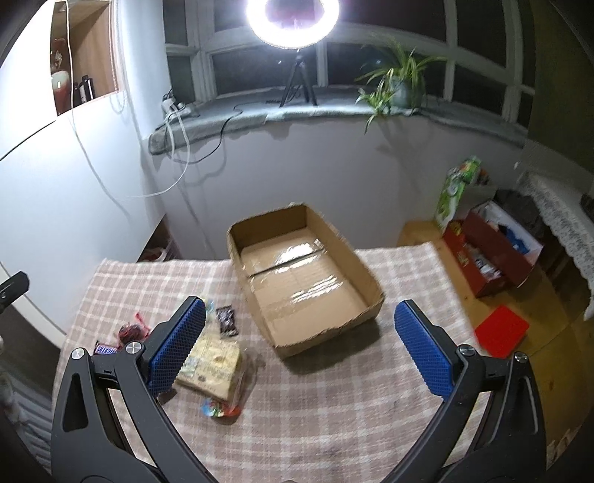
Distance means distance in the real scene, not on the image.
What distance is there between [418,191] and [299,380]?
2.513ft

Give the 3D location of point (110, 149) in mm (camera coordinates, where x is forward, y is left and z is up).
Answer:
(468, 553, 252)

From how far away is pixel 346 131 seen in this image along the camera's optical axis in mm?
635

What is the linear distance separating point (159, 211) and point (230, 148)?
0.387 metres

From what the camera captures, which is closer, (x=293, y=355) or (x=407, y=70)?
(x=293, y=355)

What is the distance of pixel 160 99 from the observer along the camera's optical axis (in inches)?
26.52

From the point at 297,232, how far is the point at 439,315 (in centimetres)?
31.7

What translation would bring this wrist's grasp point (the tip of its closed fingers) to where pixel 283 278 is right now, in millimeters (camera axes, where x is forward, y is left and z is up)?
(260, 27, -38)

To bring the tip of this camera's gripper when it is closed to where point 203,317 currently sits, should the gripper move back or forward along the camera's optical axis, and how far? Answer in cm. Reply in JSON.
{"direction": "back", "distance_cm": 2.6}

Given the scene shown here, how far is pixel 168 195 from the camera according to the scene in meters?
0.761

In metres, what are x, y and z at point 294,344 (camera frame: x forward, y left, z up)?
(0.241, 0.004, -0.126)

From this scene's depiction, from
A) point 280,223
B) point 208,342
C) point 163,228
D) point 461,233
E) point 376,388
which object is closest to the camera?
point 376,388

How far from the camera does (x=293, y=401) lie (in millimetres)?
236

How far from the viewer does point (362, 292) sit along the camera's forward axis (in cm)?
34.1

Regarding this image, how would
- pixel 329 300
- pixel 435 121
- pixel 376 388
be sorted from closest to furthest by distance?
1. pixel 376 388
2. pixel 329 300
3. pixel 435 121

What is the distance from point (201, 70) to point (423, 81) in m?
1.201

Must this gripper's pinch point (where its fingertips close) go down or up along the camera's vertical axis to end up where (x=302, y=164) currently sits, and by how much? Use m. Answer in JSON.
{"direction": "up", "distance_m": 0.259}

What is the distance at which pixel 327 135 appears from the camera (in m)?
0.644

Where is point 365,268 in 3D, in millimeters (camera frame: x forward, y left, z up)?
(323, -98, -48)

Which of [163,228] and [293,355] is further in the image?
[163,228]

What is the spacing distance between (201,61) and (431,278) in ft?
4.952

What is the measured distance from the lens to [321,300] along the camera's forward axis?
349mm

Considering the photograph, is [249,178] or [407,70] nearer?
[407,70]

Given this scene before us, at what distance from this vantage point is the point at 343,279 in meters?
0.378

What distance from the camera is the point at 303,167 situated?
0.712 m

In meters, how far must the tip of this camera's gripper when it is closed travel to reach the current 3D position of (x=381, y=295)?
0.195

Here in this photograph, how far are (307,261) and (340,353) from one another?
180 millimetres
